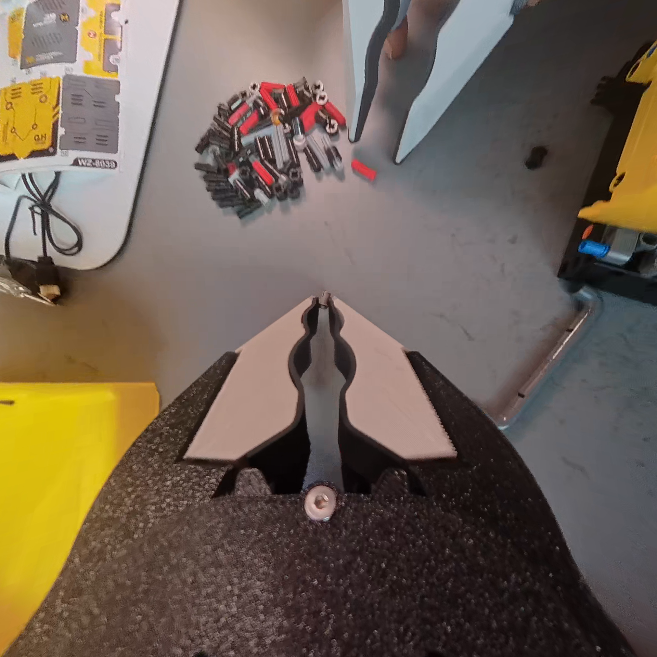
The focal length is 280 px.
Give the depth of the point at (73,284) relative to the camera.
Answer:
approximately 0.187 meters
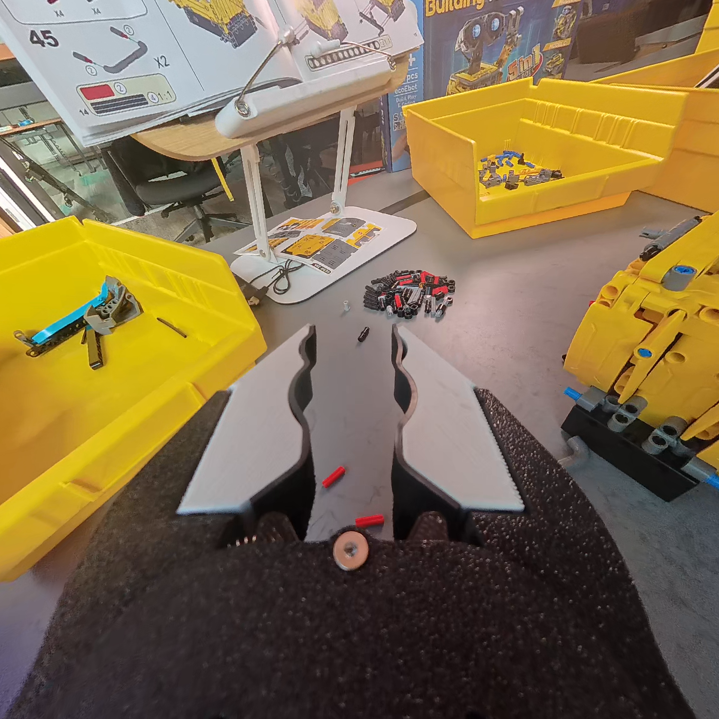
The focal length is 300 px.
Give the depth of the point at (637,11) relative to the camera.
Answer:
approximately 0.706 meters
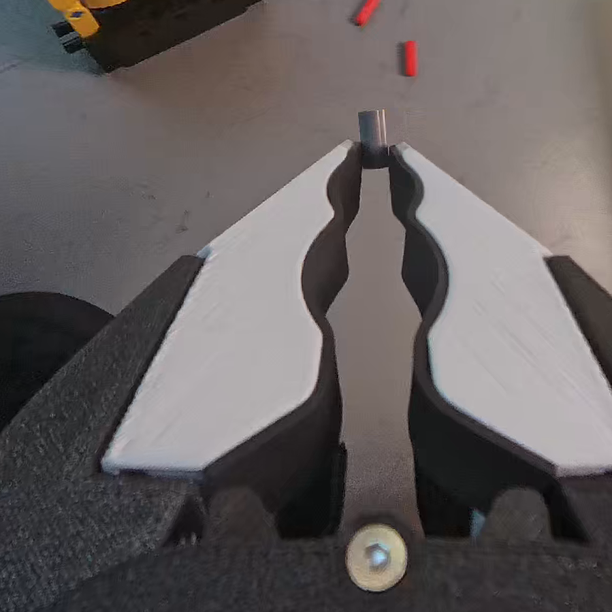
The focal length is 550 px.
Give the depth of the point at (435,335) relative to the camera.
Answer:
approximately 0.080 meters
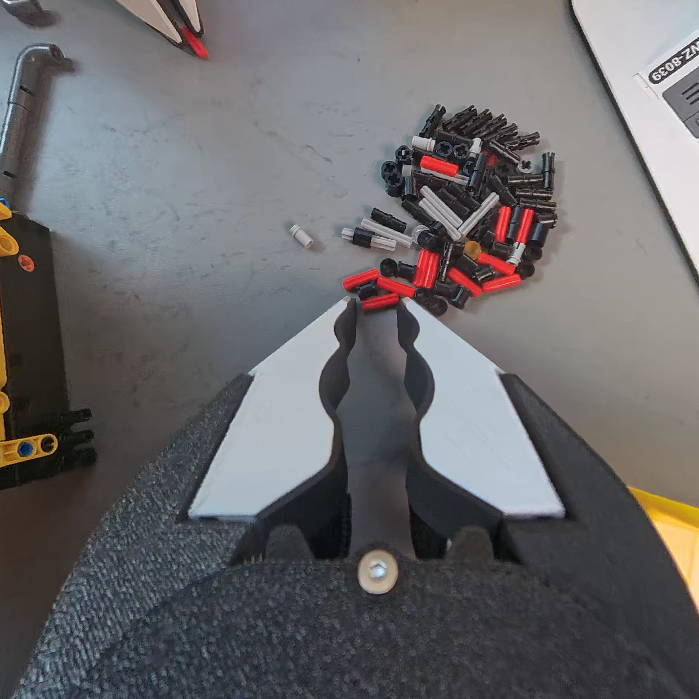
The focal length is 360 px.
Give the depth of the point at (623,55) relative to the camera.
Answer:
approximately 0.147 meters
